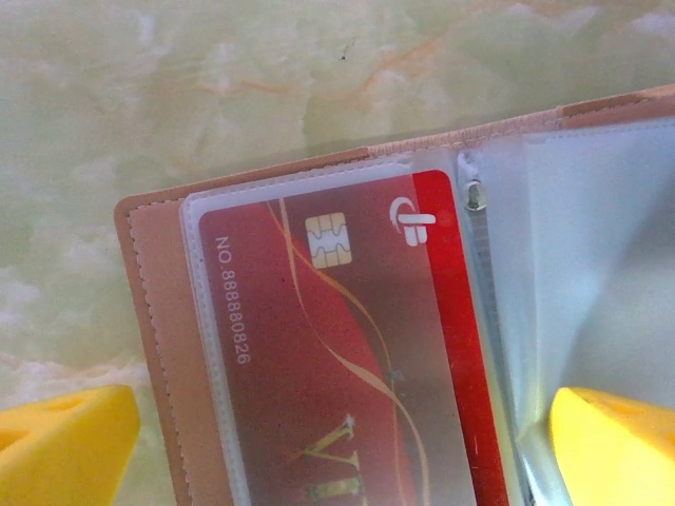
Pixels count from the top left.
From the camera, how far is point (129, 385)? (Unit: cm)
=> It's roughly 9.8 centimetres from the lens.
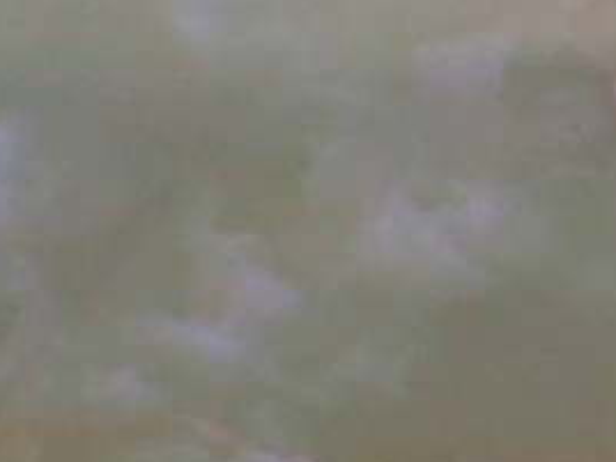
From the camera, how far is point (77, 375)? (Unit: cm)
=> It's roughly 10.1 centimetres from the lens.
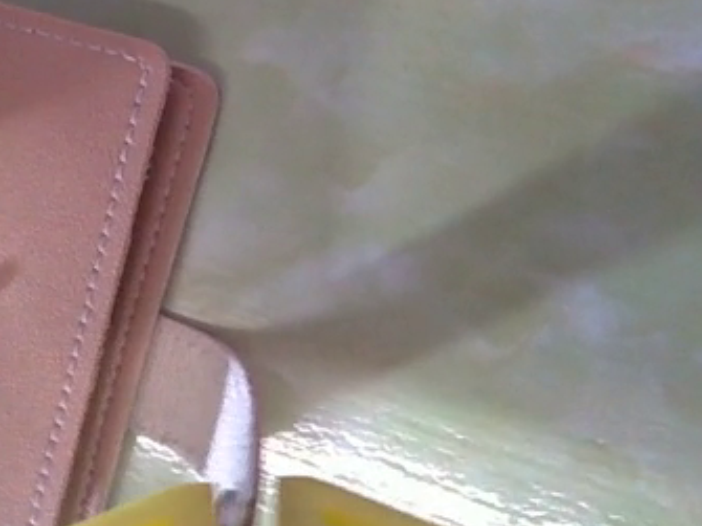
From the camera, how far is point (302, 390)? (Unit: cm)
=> It's roughly 13.5 centimetres from the lens.
